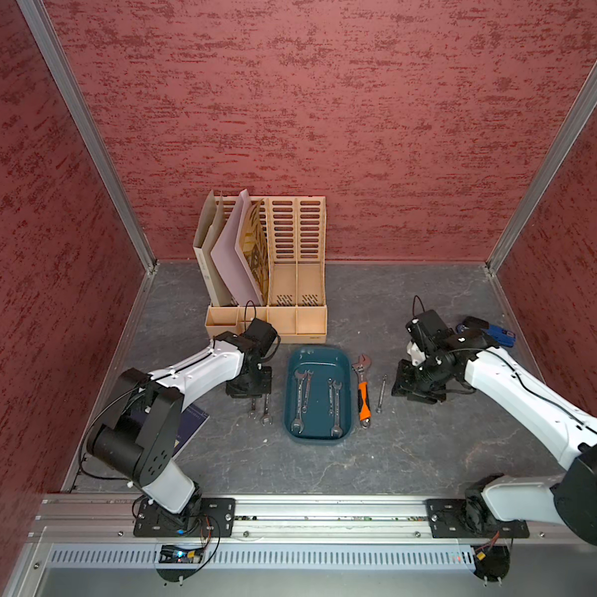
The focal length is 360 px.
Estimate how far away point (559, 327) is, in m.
0.953
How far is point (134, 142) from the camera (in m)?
0.941
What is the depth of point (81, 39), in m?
0.766
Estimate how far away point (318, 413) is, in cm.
90.0
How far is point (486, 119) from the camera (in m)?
0.892
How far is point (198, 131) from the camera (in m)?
0.911
